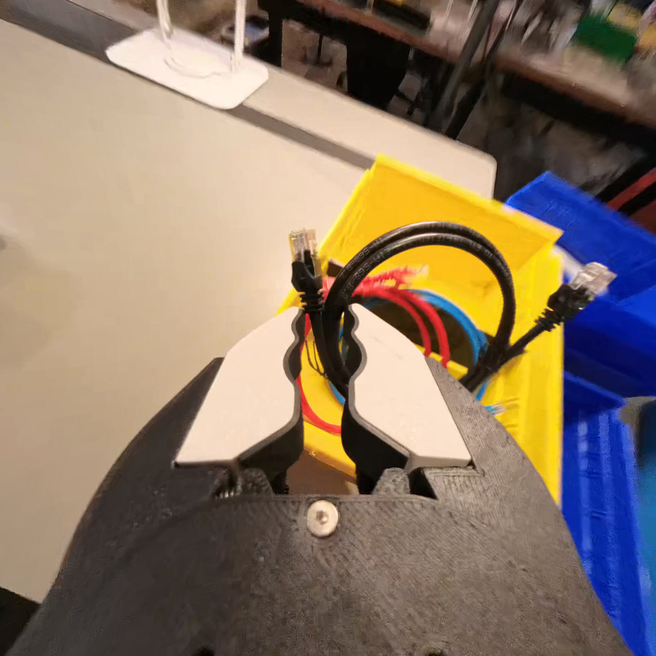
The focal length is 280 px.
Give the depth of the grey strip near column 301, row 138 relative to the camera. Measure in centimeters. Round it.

Roughly 46 cm.

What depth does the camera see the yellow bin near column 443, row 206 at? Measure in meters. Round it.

Somewhere near 0.31 m.

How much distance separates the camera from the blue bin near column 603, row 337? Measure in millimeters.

350 mm.

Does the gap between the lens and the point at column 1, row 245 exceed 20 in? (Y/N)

N.

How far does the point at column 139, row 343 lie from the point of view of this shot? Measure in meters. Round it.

0.27 m, roughly.

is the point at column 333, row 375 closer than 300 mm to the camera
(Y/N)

Y.

